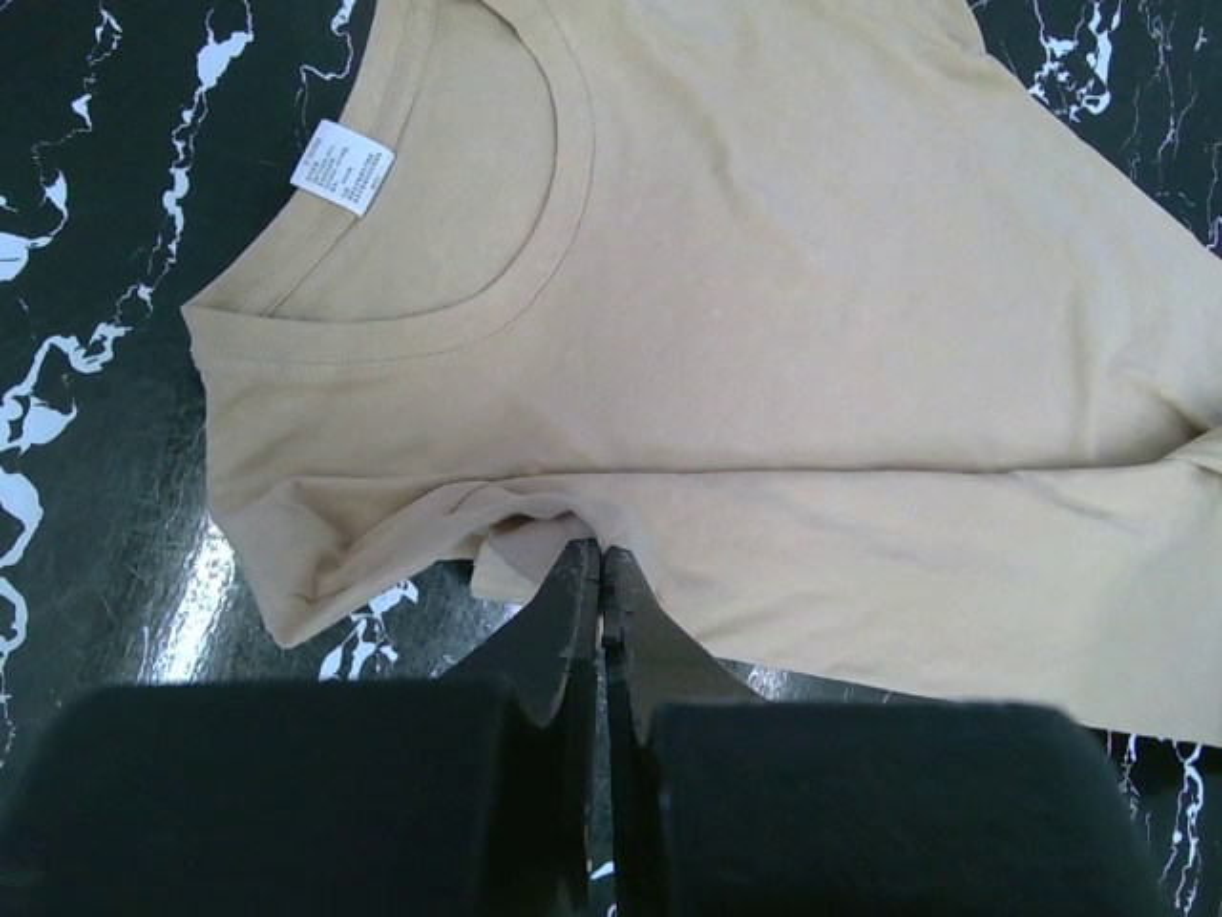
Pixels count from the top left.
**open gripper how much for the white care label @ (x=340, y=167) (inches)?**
Best guess: 1.2 inches.

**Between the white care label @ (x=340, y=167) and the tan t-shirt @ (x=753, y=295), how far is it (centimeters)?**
Roughly 19.0 centimeters in a straight line.

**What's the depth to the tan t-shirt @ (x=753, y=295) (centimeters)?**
35.5 centimeters.

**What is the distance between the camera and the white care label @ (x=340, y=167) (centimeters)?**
29.9 centimeters, roughly.

